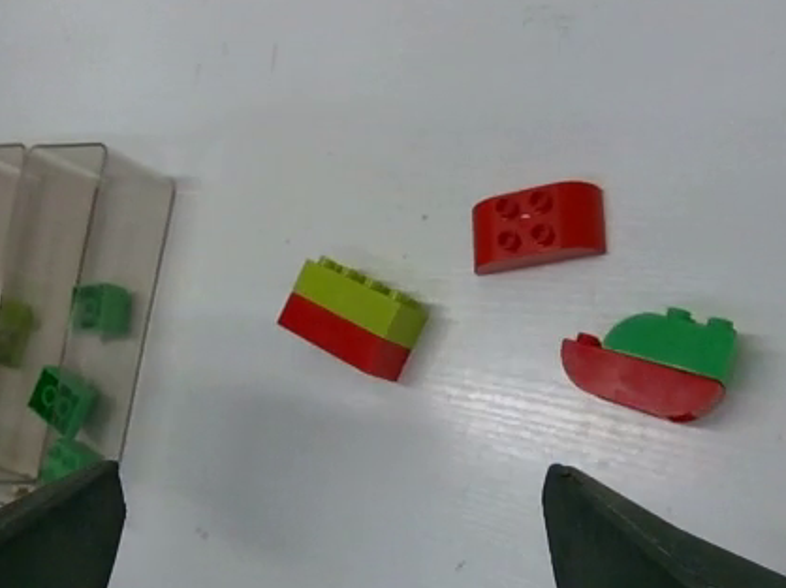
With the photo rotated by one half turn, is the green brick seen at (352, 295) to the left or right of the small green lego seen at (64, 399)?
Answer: left
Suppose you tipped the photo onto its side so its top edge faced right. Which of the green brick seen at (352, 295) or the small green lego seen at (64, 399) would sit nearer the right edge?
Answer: the green brick
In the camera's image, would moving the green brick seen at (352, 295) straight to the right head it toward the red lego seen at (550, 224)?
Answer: yes
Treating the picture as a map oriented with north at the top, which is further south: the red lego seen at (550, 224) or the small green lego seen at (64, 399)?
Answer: the small green lego
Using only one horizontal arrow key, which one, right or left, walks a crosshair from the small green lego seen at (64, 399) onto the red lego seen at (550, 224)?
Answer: right
